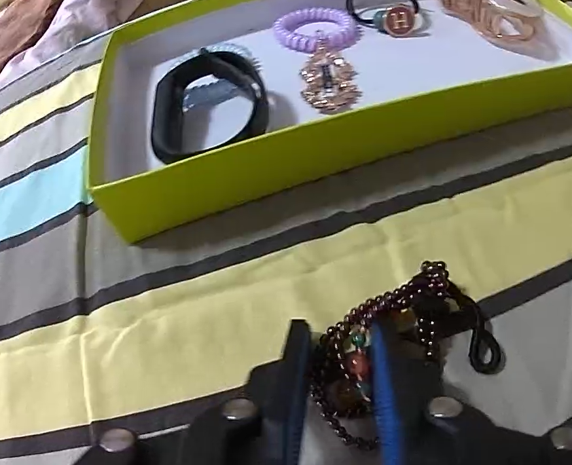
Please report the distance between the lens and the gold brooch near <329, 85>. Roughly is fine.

0.19 metres.

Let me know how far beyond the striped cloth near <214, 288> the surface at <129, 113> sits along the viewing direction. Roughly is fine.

0.06 metres.

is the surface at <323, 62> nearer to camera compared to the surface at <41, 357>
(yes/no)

No.

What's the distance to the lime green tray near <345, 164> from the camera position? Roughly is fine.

0.16 metres.

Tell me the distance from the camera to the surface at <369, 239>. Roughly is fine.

0.15 metres.

